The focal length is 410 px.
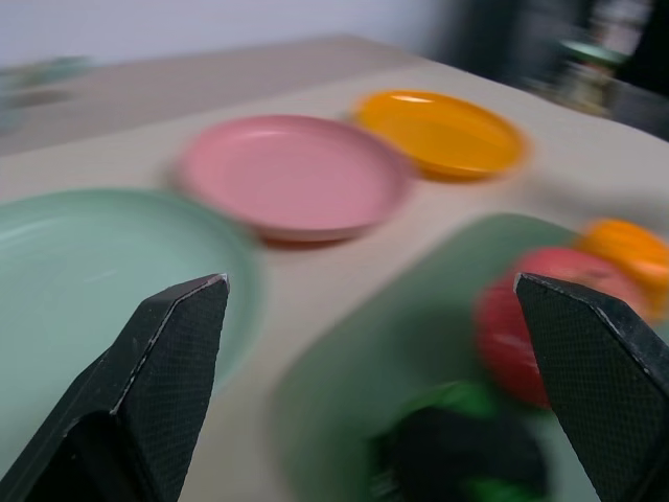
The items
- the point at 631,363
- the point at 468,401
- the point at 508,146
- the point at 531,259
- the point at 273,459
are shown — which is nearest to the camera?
the point at 631,363

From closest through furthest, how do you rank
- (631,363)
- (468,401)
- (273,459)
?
(631,363), (468,401), (273,459)

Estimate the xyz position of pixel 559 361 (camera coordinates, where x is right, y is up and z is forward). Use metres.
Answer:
(0.046, -0.022, 0.084)

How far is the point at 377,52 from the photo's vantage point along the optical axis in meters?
0.77

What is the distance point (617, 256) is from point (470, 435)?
0.16 meters

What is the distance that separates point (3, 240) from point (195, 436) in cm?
24.3

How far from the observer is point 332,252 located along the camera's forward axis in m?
0.29

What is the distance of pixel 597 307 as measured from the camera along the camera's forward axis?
73 millimetres

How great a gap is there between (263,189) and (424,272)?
14.3cm

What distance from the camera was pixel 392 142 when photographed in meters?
0.43

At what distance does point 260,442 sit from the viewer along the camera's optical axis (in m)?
0.18

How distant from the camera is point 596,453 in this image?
72 millimetres

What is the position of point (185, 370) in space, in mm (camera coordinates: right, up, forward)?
(-27, -22, 75)

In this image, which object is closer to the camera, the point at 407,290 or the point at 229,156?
the point at 407,290

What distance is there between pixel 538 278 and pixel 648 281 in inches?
7.64

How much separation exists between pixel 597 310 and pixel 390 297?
19.5 centimetres

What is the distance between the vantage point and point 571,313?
0.261ft

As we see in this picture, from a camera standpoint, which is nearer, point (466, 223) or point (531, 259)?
point (531, 259)

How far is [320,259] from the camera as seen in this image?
28.5cm

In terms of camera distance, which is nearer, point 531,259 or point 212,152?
point 531,259

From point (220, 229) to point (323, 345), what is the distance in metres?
0.11

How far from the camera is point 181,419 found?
72 millimetres

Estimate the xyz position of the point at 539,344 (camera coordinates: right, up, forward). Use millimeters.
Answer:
(46, -21, 92)
